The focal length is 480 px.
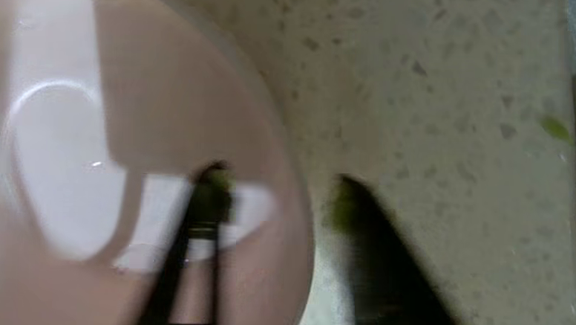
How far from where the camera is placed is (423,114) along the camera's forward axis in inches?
4.97

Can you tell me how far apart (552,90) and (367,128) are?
0.04 metres

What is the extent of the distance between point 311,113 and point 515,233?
65 millimetres

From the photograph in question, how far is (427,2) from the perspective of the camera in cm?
11.7

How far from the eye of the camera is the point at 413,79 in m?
0.12

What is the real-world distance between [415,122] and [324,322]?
0.07 m

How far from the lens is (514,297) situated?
145mm

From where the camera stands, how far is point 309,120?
130mm

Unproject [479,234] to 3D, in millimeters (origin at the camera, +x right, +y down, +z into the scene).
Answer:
(52, 20, 137)

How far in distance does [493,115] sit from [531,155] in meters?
0.01

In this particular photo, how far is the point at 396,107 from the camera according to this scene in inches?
4.97

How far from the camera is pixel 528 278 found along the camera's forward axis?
14.2 centimetres

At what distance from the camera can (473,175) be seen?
0.13 meters

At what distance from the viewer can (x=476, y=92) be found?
12.3cm

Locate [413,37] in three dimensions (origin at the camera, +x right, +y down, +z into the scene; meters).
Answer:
(0.029, -0.029, 0.120)

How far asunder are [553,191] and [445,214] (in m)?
0.03

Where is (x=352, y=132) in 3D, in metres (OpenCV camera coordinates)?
(0.016, -0.008, 0.130)

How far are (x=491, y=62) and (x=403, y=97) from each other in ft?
0.07
